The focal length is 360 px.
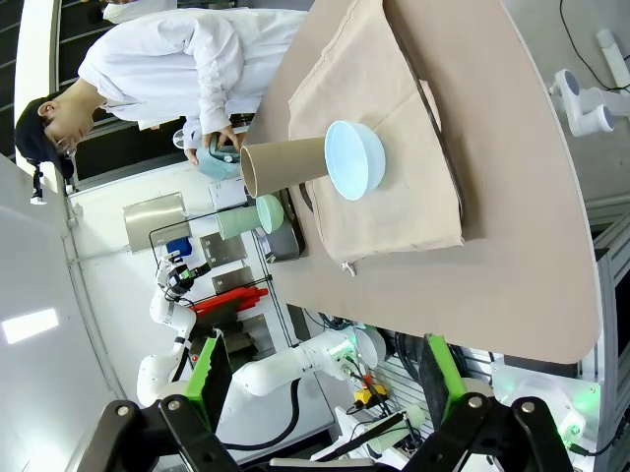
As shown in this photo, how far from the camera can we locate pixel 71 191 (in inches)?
156.10

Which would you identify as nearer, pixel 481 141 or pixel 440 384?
pixel 440 384

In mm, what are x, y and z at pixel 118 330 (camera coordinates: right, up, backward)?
(-2504, -1114, -3960)

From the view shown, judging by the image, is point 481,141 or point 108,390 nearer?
point 481,141

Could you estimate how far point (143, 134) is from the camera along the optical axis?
4374mm

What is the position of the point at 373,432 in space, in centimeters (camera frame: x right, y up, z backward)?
(14.2, -47.1, -79.6)

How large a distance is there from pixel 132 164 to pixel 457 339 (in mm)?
4822

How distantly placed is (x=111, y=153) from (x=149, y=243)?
1385 millimetres

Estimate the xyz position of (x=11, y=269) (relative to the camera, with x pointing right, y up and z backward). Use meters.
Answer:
(-2.582, -0.228, -2.225)

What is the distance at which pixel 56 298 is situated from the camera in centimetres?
301.9

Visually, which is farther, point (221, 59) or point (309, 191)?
point (221, 59)

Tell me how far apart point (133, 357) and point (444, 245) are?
459.4 cm

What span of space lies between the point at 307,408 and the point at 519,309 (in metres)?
4.93

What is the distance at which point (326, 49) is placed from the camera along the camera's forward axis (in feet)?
1.75

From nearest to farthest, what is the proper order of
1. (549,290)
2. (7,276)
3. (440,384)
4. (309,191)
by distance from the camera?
(440,384), (549,290), (309,191), (7,276)

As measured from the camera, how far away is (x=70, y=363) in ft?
9.36

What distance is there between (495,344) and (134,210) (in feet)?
15.17

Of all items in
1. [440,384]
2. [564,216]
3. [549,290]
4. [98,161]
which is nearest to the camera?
[440,384]

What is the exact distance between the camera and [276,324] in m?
4.84

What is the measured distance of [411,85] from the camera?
0.39 meters

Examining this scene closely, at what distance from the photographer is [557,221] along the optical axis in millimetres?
281

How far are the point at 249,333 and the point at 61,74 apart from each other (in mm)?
4815

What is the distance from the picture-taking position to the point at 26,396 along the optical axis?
1842mm
